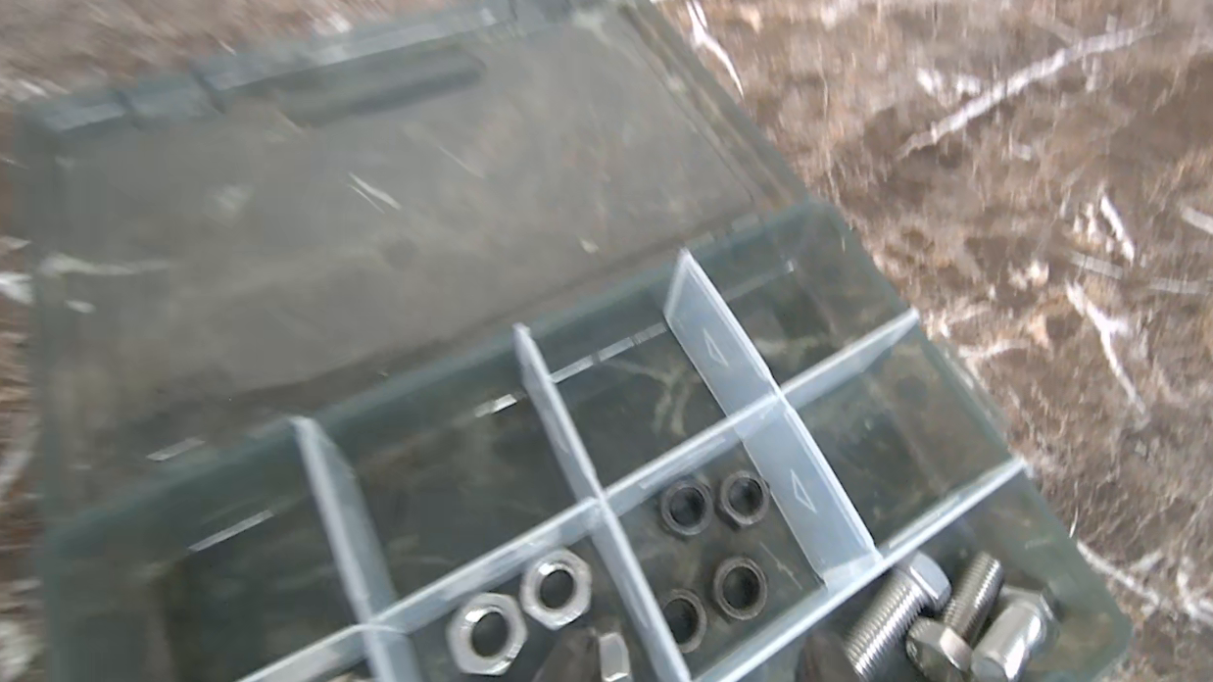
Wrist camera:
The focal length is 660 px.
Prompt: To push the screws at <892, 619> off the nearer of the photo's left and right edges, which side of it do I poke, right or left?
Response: Left.

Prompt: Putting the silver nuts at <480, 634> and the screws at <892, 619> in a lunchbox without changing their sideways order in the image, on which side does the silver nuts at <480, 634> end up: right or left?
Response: Left.

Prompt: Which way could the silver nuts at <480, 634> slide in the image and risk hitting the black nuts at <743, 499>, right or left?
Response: Right.

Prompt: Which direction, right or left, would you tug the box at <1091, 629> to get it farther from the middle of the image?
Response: Right.

